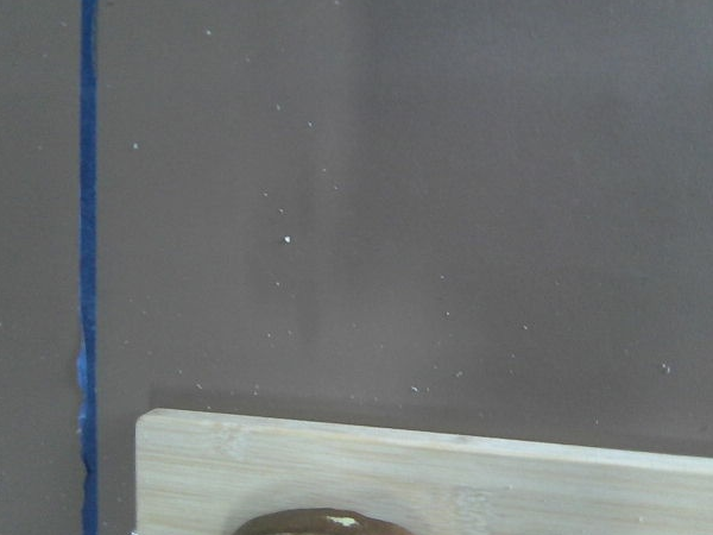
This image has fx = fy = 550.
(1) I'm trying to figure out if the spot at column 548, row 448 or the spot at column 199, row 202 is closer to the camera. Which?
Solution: the spot at column 548, row 448
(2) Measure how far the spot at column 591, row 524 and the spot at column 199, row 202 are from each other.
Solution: 0.228 meters
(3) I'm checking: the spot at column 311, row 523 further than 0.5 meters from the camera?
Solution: no
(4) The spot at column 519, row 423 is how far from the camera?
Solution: 0.246 meters
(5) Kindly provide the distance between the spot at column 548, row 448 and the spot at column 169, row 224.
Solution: 0.207 meters
